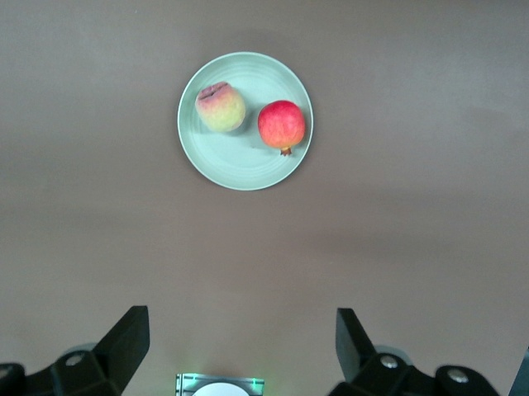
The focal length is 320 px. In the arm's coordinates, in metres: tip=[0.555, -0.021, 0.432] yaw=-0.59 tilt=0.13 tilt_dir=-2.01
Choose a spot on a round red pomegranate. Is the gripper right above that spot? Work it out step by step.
Round red pomegranate: pixel (279, 120)
Spot straight below the gripper: (253, 175)
Offset right in the image ≈ 0.042 m
Offset up in the image ≈ 0.097 m
Image right, in the arm's axes = (cos(yaw), sin(yaw)) = (cos(-0.59), sin(-0.59)) = (0.831, -0.556)
Image up, in the arm's axes = (-sin(yaw), cos(yaw)) = (0.556, 0.831)
Move = offset right · image right + offset up · image up = 0.042 · (0.831, -0.556) + 0.097 · (0.556, 0.831) = (0.089, 0.057) m
Goal = tip + move = (0.555, -0.021) + (0.089, 0.057) = (0.644, 0.036) m
Length of the move = √(0.089² + 0.057²) = 0.106 m
Lined up (within 0.02 m)? 0.106 ≥ 0.02, so no
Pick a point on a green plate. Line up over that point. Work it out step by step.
Green plate: pixel (234, 158)
Spot straight below the gripper: (253, 175)
Offset right in the image ≈ -0.033 m
Offset up in the image ≈ 0.030 m
Image right, in the arm's axes = (cos(yaw), sin(yaw)) = (cos(-0.59), sin(-0.59)) = (0.831, -0.556)
Image up, in the arm's axes = (-sin(yaw), cos(yaw)) = (0.556, 0.831)
Move = offset right · image right + offset up · image up = -0.033 · (0.831, -0.556) + 0.030 · (0.556, 0.831) = (-0.011, 0.043) m
Goal = tip + move = (0.555, -0.021) + (-0.011, 0.043) = (0.544, 0.022) m
Length of the move = √((-0.011)² + 0.043²) = 0.044 m
Lined up before the move (within 0.02 m)? 0.044 ≥ 0.02, so no
